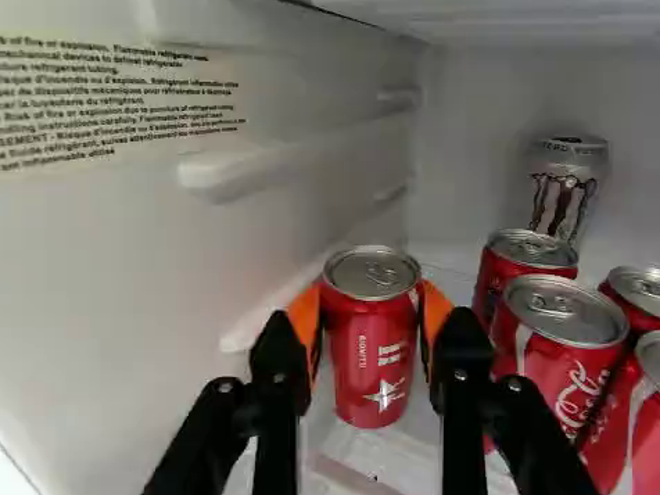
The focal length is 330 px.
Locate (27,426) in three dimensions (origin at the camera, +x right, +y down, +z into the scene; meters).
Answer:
(-0.088, 0.052, 0.105)

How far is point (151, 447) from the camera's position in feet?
0.474

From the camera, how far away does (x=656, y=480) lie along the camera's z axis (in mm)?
107

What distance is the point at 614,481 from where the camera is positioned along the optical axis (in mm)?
122

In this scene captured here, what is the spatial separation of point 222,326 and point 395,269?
3.43 inches

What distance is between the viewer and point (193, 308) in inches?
5.79

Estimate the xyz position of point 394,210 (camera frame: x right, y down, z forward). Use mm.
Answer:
(68, -39, 338)

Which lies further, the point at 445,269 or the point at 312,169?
the point at 445,269

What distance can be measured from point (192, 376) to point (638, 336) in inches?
7.91

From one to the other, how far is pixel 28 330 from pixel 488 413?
0.143 metres

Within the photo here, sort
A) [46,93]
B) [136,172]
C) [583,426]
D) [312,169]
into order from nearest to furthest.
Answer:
[46,93]
[136,172]
[583,426]
[312,169]

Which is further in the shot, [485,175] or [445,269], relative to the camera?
[445,269]

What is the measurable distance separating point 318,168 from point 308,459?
17.9cm

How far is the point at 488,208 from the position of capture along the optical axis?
0.330 metres

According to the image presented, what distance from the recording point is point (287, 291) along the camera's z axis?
204 millimetres

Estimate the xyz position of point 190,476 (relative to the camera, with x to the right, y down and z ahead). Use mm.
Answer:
(-39, 64, 99)

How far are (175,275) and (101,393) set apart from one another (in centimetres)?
4.5

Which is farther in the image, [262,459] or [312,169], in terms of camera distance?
[312,169]

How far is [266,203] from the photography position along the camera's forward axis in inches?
6.76

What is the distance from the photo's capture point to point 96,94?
0.100 m

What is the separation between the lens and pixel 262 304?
186 millimetres

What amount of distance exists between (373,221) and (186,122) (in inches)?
7.65

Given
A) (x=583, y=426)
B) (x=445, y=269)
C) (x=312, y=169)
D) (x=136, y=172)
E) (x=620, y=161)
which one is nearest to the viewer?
(x=136, y=172)
